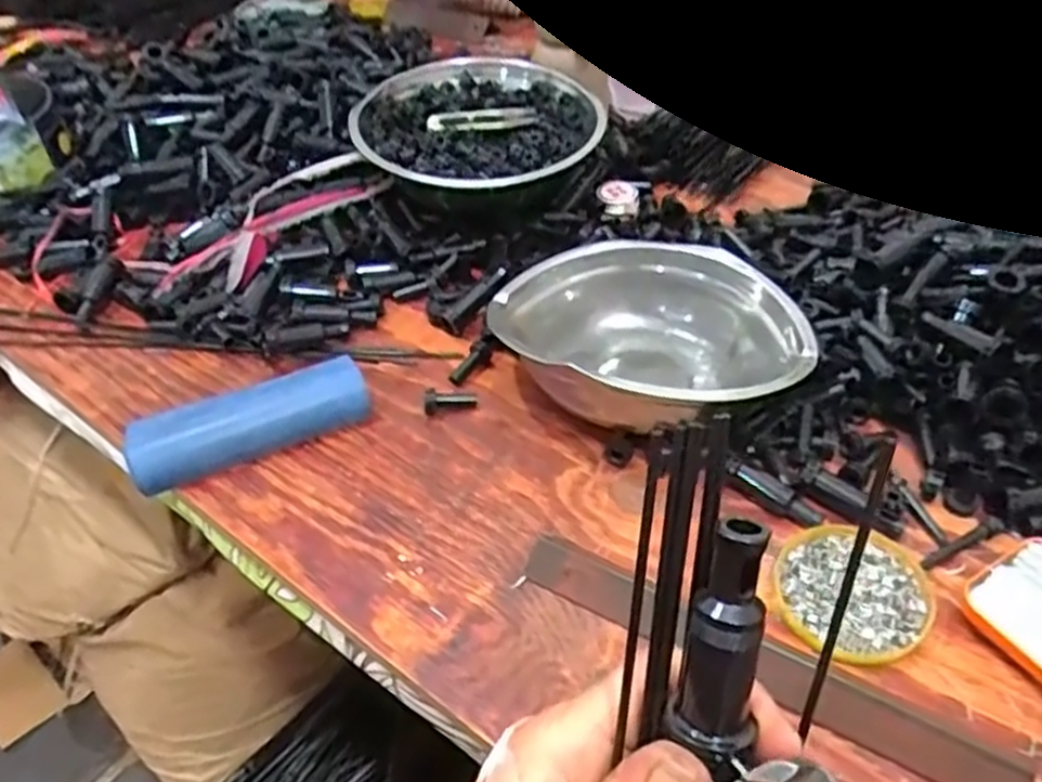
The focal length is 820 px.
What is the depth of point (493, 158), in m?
0.726
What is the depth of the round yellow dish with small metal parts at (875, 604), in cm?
46.8
